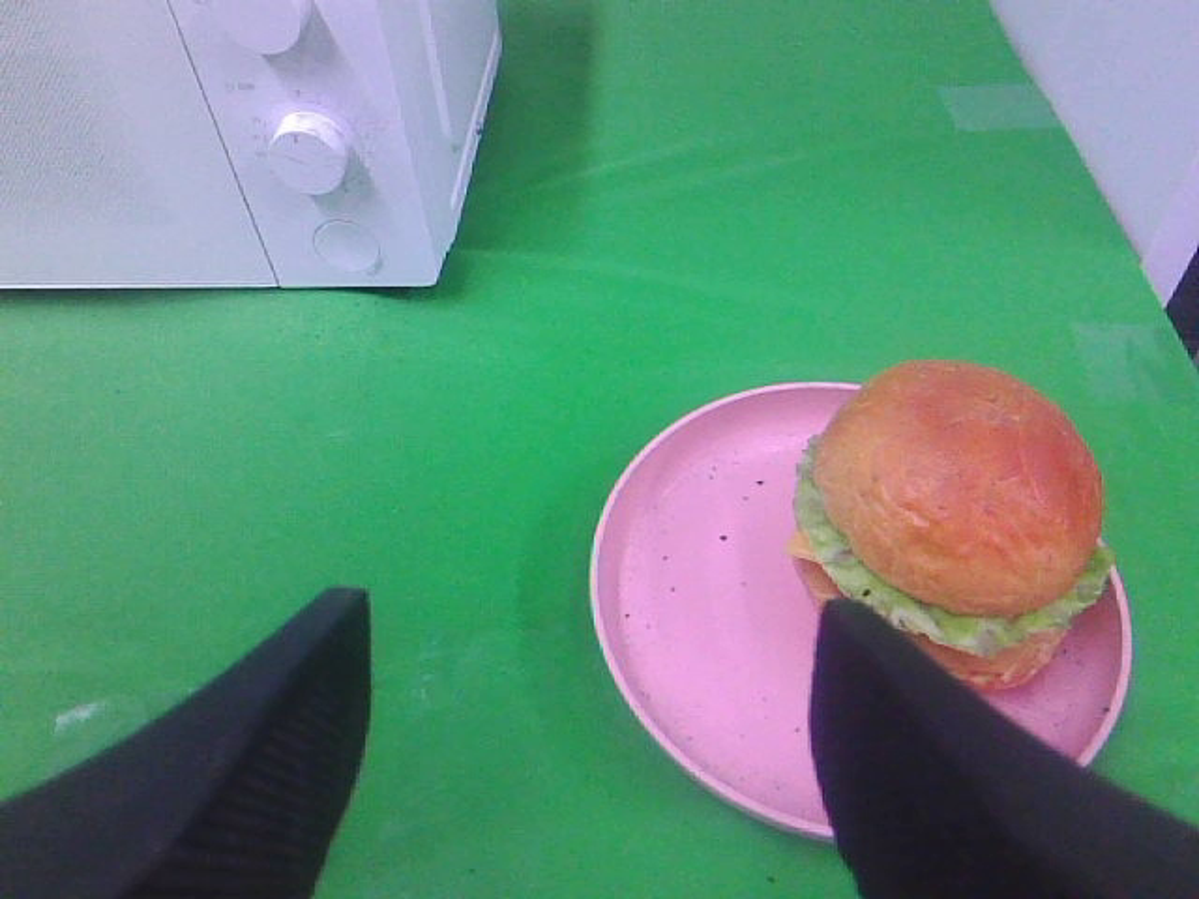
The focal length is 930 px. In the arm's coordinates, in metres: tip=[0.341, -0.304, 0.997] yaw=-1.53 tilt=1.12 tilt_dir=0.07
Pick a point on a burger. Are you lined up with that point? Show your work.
Burger: pixel (956, 508)
Going straight down, the gripper lands: below the image
Gap right in the image ≈ 0.117 m
Gap up in the image ≈ 0.134 m
Image right, in the arm's axes = (cos(yaw), sin(yaw)) = (cos(-1.53), sin(-1.53)) = (0.041, -0.999)
Image up, in the arm's axes = (-sin(yaw), cos(yaw)) = (0.999, 0.041)
Move = gap right × image right + gap up × image up = 0.117 × (0.041, -0.999) + 0.134 × (0.999, 0.041) = (0.139, -0.111) m
Target = tip + move = (0.341, -0.304) + (0.139, -0.111) = (0.480, -0.415) m
Distance to move = √(0.139² + (-0.111)²) = 0.178 m
Lined up (within 0.02 m)? 0.178 ≥ 0.02, so no
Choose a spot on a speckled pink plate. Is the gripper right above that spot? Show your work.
Speckled pink plate: pixel (703, 600)
Going straight down, the gripper lands: below the image
Gap right in the image ≈ 0.037 m
Gap up in the image ≈ 0.159 m
Image right, in the arm's axes = (cos(yaw), sin(yaw)) = (cos(-1.53), sin(-1.53)) = (0.041, -0.999)
Image up, in the arm's axes = (-sin(yaw), cos(yaw)) = (0.999, 0.041)
Move = gap right × image right + gap up × image up = 0.037 × (0.041, -0.999) + 0.159 × (0.999, 0.041) = (0.160, -0.030) m
Target = tip + move = (0.341, -0.304) + (0.160, -0.030) = (0.501, -0.334) m
Distance to move = √(0.160² + (-0.030)²) = 0.163 m
Lined up (within 0.02 m)? 0.163 ≥ 0.02, so no
